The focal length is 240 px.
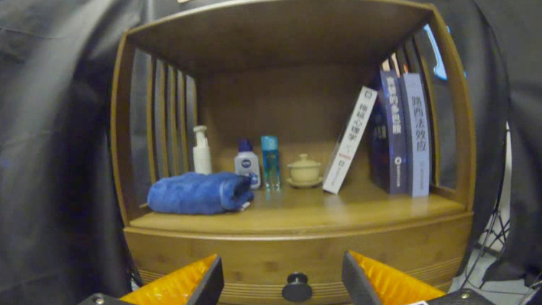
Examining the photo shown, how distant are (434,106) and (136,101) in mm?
861

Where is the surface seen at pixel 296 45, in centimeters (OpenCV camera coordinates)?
(5.5, -28.2, 48.7)

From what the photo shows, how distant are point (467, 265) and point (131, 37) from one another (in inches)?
59.26

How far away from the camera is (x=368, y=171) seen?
59.6 centimetres

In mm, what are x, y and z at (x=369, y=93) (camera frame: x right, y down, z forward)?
(201, -144, 443)

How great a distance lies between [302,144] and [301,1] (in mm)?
420

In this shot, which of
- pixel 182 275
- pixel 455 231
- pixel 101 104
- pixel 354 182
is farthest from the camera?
pixel 101 104

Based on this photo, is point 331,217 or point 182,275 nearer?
point 182,275

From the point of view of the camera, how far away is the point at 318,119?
629 mm

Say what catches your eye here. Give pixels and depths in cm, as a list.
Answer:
- folded blue towel (198, 193): 35.7 cm
- countertop (321, 210): 35.2 cm

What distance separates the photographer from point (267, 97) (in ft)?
2.100

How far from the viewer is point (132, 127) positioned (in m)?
0.697

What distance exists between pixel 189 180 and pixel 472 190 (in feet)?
1.519

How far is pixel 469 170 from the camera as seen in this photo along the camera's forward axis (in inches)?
9.98

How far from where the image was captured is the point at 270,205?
0.409 metres

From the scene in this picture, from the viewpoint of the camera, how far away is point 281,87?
2.089 feet

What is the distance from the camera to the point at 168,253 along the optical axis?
0.288 meters

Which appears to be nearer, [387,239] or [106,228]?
[387,239]
